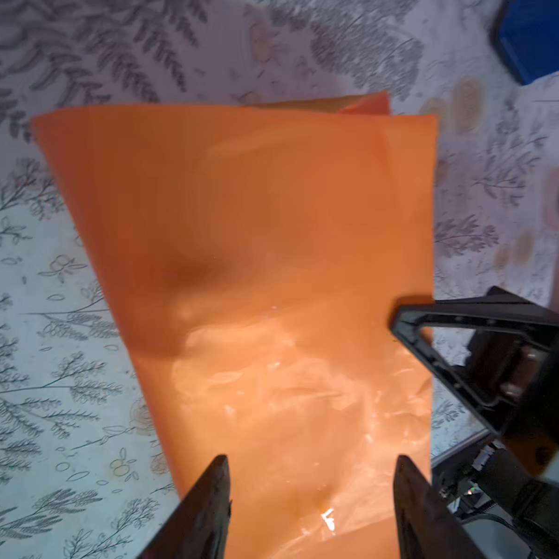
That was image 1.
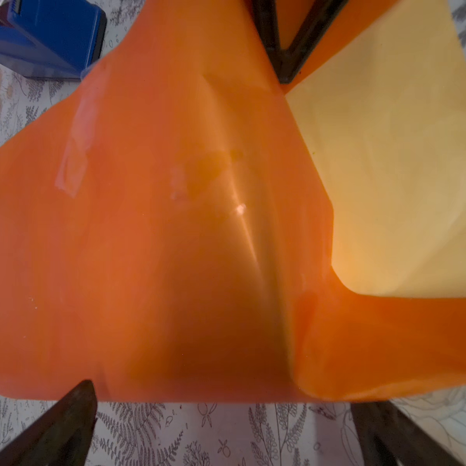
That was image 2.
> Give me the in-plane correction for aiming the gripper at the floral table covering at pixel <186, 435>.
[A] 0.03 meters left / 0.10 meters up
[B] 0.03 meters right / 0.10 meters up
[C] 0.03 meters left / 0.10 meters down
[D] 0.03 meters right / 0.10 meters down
C
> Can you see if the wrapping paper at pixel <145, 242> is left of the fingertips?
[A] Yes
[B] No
A
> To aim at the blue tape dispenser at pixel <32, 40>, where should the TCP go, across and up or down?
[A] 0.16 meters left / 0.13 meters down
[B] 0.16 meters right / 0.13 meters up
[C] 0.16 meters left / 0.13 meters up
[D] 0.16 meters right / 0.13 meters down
C
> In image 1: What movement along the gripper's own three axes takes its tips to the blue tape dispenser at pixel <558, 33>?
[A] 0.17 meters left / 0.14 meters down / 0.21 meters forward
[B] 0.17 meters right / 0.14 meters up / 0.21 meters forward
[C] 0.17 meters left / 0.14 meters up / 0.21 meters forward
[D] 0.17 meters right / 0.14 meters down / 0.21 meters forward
B
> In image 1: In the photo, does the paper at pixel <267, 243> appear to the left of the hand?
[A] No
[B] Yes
B
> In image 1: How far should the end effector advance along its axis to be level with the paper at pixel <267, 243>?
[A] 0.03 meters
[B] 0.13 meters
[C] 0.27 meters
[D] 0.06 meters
D
